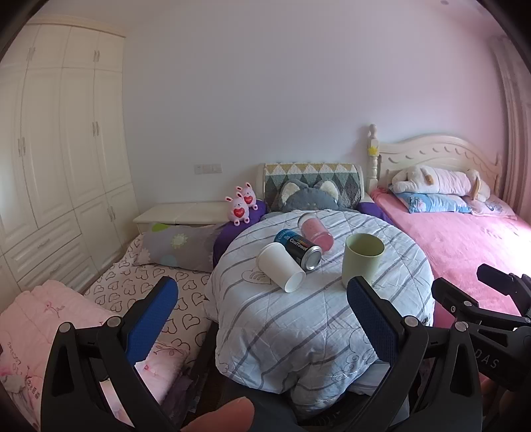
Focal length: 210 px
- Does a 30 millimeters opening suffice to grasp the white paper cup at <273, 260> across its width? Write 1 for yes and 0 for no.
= 0
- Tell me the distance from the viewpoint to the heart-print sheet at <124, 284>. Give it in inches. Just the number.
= 40.6
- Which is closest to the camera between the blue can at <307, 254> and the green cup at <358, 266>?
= green cup
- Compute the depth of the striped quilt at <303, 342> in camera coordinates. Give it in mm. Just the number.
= 292
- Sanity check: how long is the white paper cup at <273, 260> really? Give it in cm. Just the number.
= 10.8
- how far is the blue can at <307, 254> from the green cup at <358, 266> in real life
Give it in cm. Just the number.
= 12.0
